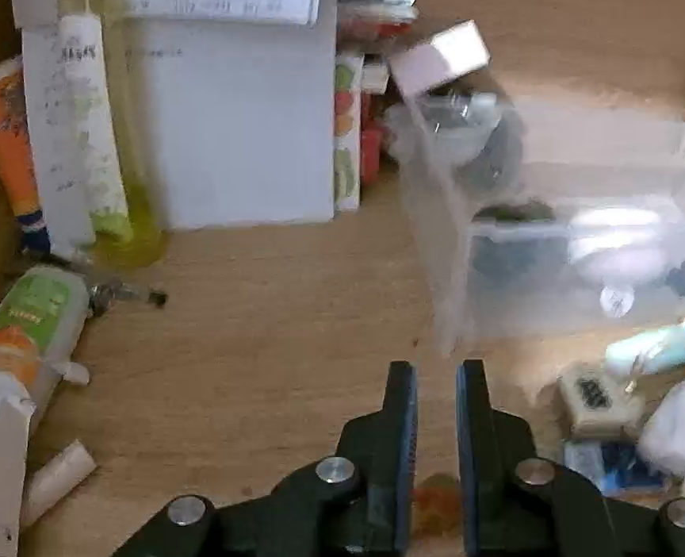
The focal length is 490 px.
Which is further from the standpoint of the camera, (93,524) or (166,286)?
(166,286)

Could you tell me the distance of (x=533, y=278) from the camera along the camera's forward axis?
0.21 m

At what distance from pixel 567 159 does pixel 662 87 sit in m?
0.21

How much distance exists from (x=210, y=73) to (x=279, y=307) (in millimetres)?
145

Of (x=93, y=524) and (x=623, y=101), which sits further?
(x=623, y=101)

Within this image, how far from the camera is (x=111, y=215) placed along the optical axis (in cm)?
27.1

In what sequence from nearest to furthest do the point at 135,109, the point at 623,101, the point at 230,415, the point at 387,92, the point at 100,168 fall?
the point at 230,415
the point at 100,168
the point at 135,109
the point at 387,92
the point at 623,101

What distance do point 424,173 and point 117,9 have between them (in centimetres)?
19.8

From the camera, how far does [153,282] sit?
0.941ft

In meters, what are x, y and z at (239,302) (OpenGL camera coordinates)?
(-0.059, -0.014, -0.273)

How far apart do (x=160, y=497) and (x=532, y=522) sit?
0.16 metres

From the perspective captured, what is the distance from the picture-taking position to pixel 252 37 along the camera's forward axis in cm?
25.6

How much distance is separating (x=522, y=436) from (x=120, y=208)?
10.16 inches

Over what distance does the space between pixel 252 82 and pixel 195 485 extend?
0.22 m

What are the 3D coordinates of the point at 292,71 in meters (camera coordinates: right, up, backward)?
(-0.033, 0.121, -0.271)

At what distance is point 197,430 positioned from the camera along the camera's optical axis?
20.7 centimetres

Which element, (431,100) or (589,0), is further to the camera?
(589,0)

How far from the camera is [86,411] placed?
0.692 ft

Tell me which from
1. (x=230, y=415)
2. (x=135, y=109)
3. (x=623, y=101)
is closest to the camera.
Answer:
(x=230, y=415)

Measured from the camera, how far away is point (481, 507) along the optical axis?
7.3 cm

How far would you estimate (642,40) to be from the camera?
0.38 metres

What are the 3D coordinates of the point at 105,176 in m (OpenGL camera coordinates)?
(-0.140, 0.056, -0.256)

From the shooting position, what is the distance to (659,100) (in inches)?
16.61
